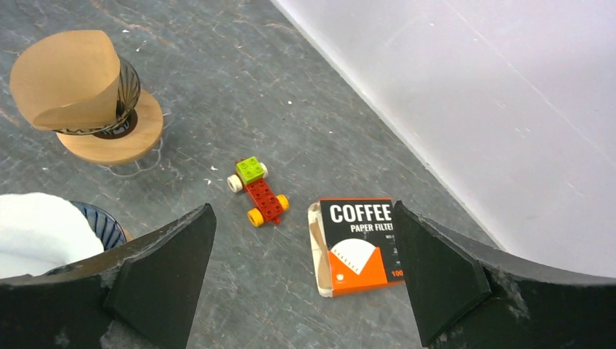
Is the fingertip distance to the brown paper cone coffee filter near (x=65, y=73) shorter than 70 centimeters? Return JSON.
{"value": true}

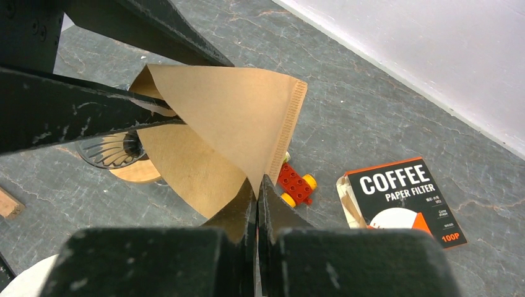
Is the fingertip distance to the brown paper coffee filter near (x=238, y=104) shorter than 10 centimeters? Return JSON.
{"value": true}

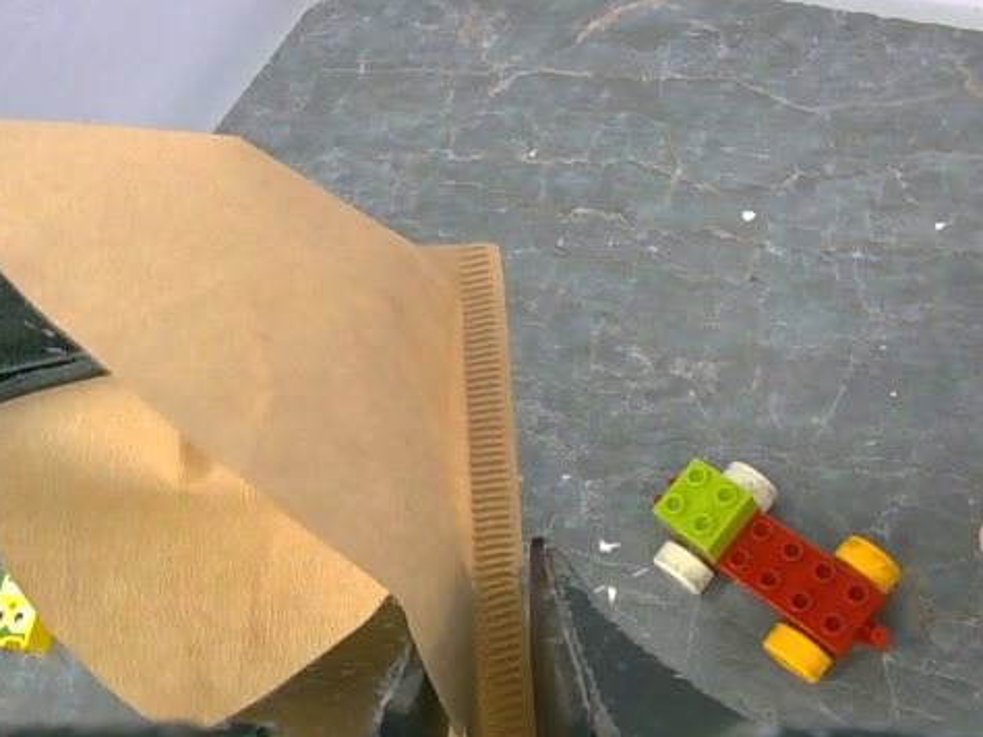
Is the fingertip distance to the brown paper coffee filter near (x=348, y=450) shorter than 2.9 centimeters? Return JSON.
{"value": false}

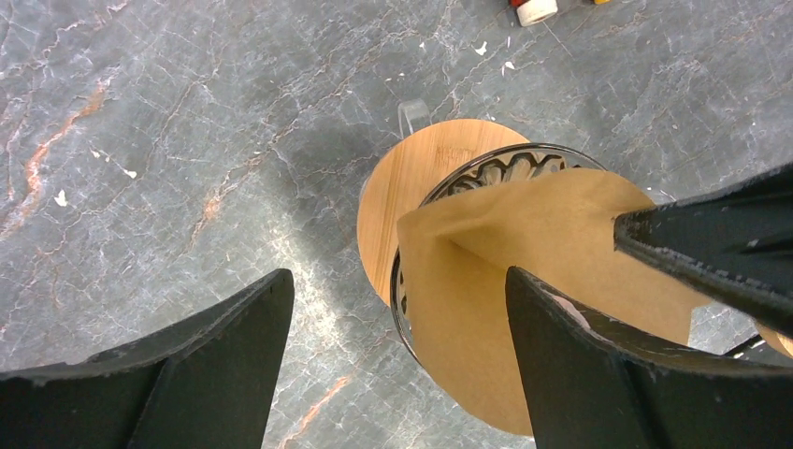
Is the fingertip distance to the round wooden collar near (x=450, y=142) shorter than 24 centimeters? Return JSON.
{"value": true}

